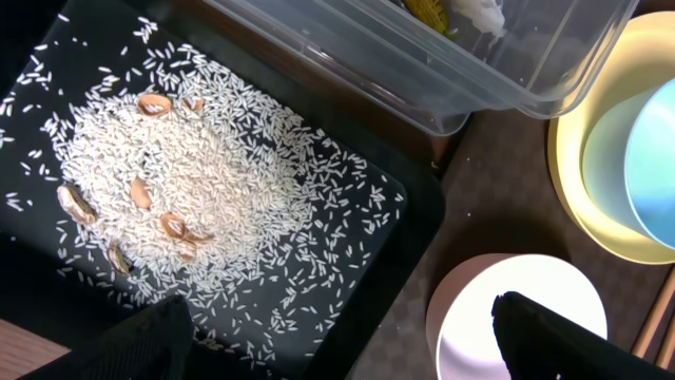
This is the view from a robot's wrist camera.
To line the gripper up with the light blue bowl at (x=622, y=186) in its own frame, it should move 184 millimetres to the right and 22 millimetres down.
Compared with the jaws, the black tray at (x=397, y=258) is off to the right.
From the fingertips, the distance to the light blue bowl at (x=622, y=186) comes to 226 millimetres.
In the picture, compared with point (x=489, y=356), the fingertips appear higher.
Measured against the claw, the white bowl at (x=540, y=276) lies right.
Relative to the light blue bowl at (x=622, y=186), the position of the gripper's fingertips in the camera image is lower.
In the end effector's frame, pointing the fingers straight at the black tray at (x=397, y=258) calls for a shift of 39 millimetres to the right and 72 millimetres down.
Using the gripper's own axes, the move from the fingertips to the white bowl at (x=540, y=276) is 140 millimetres to the right, 84 millimetres down and 116 millimetres forward.
